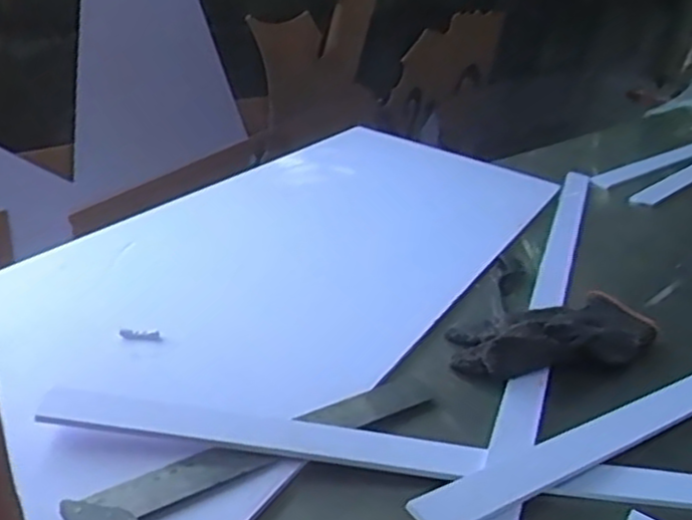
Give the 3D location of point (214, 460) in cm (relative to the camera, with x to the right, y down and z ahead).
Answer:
(-7.2, 10.9, 41.5)

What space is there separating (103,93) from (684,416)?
1.268m

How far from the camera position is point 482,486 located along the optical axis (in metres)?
0.422

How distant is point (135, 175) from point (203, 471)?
1214mm

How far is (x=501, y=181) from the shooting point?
91.3 centimetres

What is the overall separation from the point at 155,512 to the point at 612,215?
644mm

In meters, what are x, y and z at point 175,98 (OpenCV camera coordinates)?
(-0.317, -0.299, 1.409)

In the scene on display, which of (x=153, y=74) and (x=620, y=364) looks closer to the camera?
(x=620, y=364)

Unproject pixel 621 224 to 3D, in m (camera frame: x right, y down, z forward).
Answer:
(0.305, -0.040, 0.853)

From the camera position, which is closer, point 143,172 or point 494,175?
point 494,175

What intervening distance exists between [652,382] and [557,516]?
0.530 ft

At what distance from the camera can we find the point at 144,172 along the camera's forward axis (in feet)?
4.998

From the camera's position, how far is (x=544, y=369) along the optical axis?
541mm

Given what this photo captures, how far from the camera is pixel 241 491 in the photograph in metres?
0.401

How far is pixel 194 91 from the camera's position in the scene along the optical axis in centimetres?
138.0

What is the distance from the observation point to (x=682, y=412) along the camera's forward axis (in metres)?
0.531

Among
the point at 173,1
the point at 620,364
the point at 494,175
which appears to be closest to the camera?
the point at 620,364

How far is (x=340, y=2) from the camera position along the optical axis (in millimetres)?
1481

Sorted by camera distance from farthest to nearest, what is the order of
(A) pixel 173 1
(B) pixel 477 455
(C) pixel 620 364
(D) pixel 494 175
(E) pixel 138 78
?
(E) pixel 138 78 > (A) pixel 173 1 > (D) pixel 494 175 > (C) pixel 620 364 > (B) pixel 477 455

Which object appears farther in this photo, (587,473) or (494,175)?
(494,175)

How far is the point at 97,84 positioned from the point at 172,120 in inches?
7.17

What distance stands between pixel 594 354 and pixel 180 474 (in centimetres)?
31.4

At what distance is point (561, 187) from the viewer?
2.881 ft
